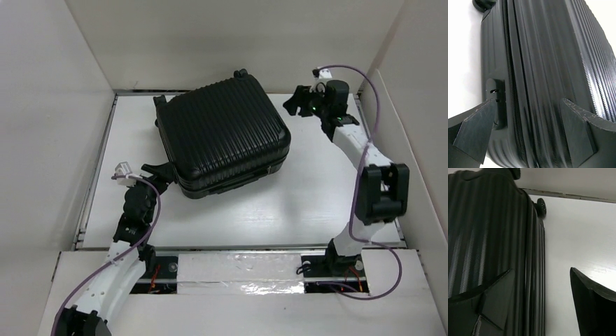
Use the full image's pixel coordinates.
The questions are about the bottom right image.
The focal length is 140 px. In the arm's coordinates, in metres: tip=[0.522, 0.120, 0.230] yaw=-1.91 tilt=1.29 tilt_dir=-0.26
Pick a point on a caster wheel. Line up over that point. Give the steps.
Caster wheel: at (541, 207)
Going straight down, the gripper lands at: (569, 291)
Error right in the picture ~ -0.049 m
Error up in the picture ~ 0.211 m
Picture right, in the arm's axes = (cos(yaw), sin(yaw)) = (cos(-1.91), sin(-1.91)) = (-0.333, -0.943)
Picture up, in the arm's axes = (-sin(yaw), cos(yaw)) = (0.943, -0.333)
Move = error right * picture right + error up * picture up = -0.049 * (-0.333, -0.943) + 0.211 * (0.943, -0.333) = (0.215, -0.024) m
New position = tip + move = (0.522, 0.120) + (0.215, -0.024) = (0.737, 0.096) m
Distance to move = sqrt(0.215**2 + (-0.024)**2) = 0.216 m
Already lined up (within 0.02 m)? 0.216 >= 0.02, so no
